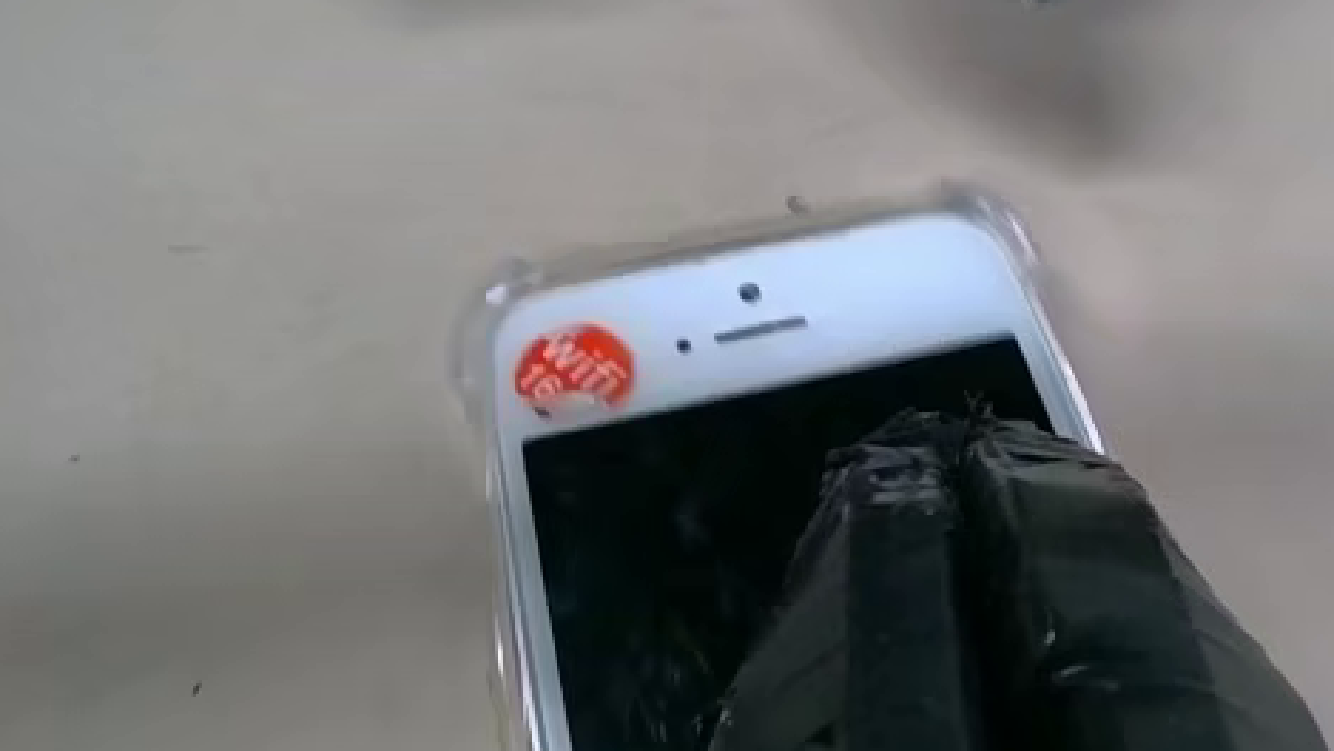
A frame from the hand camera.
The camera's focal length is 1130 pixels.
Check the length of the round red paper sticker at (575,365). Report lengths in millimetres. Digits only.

11

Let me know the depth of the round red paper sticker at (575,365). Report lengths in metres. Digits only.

0.111

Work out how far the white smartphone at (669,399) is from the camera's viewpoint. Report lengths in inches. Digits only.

4.3

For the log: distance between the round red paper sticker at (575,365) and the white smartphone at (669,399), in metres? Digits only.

0.010

